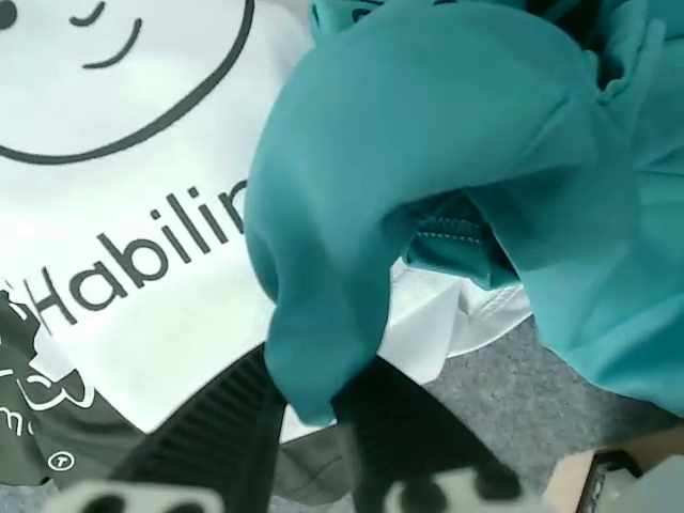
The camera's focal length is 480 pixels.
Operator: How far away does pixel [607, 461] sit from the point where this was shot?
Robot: about 23.1 cm
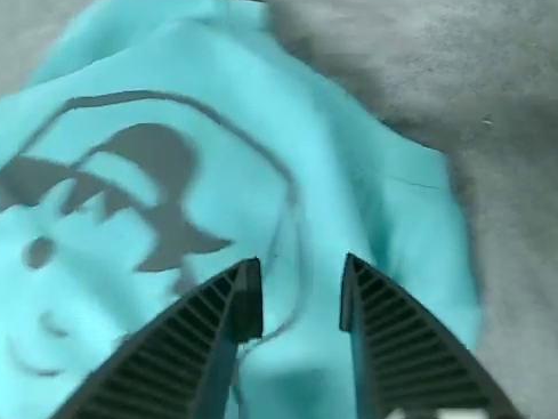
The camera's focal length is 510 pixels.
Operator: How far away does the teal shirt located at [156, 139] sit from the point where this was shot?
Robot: about 18.8 cm
